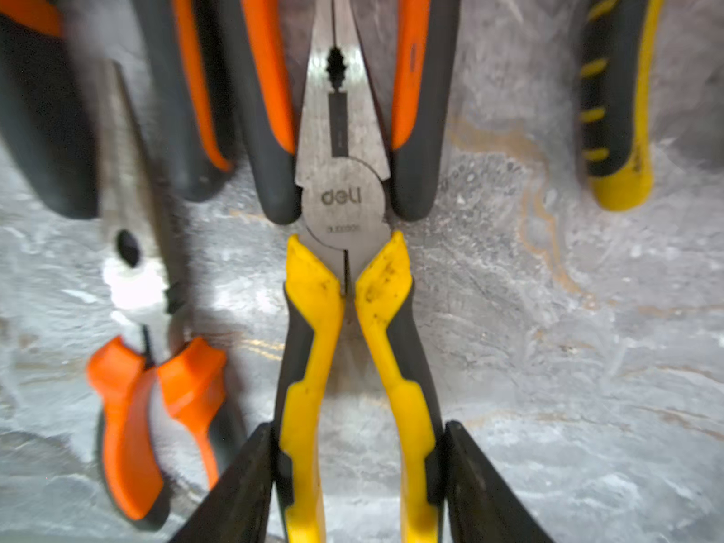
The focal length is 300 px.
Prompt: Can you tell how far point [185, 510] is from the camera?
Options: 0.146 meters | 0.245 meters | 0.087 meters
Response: 0.146 meters

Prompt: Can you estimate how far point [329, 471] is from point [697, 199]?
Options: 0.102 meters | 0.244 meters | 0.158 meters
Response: 0.158 meters

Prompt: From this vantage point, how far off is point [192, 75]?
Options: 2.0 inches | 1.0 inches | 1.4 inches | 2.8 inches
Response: 2.8 inches

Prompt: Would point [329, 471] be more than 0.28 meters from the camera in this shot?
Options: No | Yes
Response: No

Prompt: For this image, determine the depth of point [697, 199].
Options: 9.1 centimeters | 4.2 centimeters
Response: 9.1 centimeters

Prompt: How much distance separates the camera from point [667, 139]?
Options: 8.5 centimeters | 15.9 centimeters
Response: 8.5 centimeters

